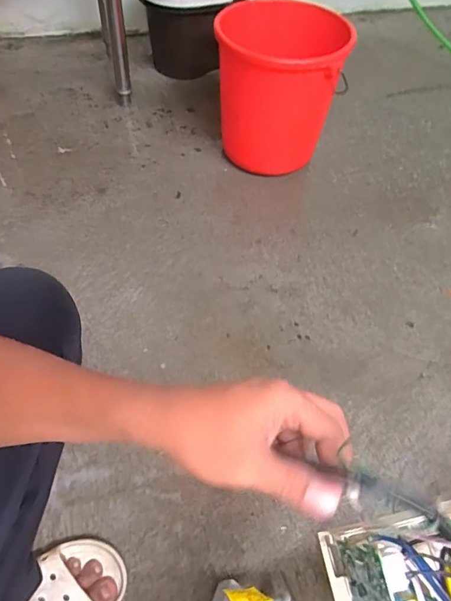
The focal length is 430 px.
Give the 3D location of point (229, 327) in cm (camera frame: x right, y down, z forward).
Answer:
(0.7, 5.0, 81.6)

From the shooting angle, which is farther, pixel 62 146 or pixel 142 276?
pixel 62 146

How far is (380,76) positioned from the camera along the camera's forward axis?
159.0cm

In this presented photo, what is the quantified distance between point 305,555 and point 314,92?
86.1 cm

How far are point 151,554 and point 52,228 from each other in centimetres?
68.2

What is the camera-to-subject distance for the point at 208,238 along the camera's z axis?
963mm

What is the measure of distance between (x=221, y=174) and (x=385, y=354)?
613 mm

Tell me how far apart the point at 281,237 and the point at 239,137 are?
0.929ft

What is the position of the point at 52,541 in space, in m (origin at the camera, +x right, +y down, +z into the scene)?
(-0.242, 0.337, 0.601)

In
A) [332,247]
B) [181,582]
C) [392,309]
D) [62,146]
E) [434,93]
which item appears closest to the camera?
[181,582]

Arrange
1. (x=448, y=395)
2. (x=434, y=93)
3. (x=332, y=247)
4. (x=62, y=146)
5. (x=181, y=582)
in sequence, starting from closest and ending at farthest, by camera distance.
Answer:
(x=181, y=582)
(x=448, y=395)
(x=332, y=247)
(x=62, y=146)
(x=434, y=93)

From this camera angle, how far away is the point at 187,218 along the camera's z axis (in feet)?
3.29

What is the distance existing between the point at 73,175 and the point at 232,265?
0.48 meters

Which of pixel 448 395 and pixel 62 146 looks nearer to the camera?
pixel 448 395

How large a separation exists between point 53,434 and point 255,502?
42.4 centimetres

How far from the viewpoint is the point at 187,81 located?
4.773 feet

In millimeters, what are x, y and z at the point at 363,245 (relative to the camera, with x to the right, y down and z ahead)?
(327, -131, 1026)

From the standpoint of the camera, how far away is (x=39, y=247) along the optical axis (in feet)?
2.99

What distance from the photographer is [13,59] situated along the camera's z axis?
145.6 cm

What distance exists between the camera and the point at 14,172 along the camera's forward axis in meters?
1.11

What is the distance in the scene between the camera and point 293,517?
63.9cm

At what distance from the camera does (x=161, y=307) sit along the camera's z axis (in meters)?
0.84

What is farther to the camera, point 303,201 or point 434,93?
point 434,93
